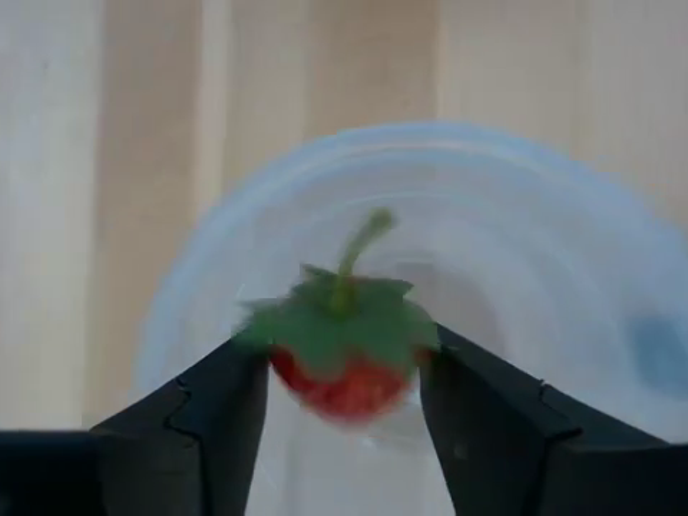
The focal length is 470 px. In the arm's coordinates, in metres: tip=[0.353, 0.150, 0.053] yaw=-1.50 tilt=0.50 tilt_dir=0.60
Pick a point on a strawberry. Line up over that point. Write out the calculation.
Strawberry: at (340, 363)
Where the gripper would land: (346, 343)
Offset right in the image ≈ 0.003 m
Offset up in the image ≈ -0.002 m
Image right, in the arm's axes = (cos(yaw), sin(yaw)) = (cos(-1.50), sin(-1.50)) = (0.071, -0.997)
Image up, in the arm's axes = (-sin(yaw), cos(yaw)) = (0.997, 0.071)
Move = offset right × image right + offset up × image up = 0.003 × (0.071, -0.997) + (-0.002) × (0.997, 0.071) = (-0.002, -0.003) m
New position = tip + move = (0.353, 0.150) + (-0.002, -0.003) = (0.351, 0.147) m
Distance to move = √((-0.002)² + (-0.003)²) = 0.004 m
Lined up before the move (within 0.02 m)? 0.004 < 0.02, so yes
